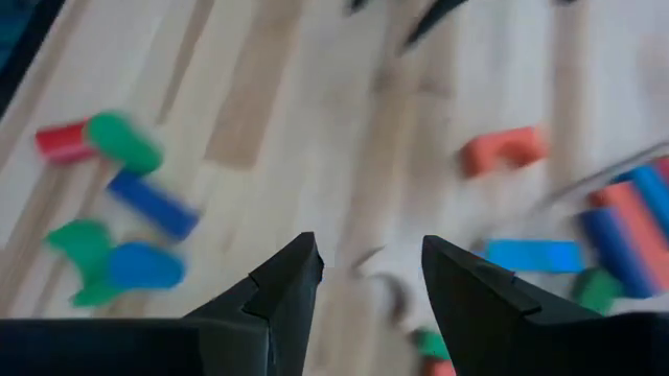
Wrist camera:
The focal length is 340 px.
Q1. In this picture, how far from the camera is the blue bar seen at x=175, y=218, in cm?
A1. Estimated at 27.2 centimeters.

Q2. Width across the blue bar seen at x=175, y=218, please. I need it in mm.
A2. Roughly 22 millimeters.

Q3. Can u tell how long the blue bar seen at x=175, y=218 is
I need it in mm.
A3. 78 millimeters end to end.

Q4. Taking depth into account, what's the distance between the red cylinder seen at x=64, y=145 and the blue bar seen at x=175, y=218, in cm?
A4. The distance is about 10.6 centimeters.

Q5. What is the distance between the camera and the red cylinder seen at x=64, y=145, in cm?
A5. That's 27.0 centimeters.

